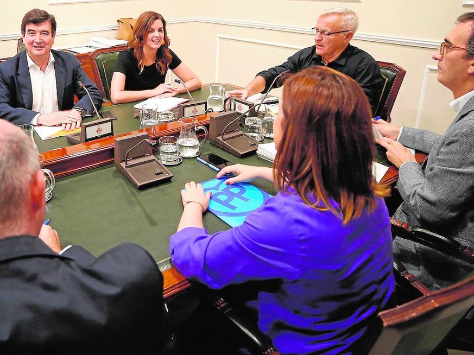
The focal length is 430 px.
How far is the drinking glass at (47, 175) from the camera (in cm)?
152.5
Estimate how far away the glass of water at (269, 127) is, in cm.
215.0
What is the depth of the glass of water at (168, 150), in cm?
179.4
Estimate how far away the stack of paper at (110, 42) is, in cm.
423.8
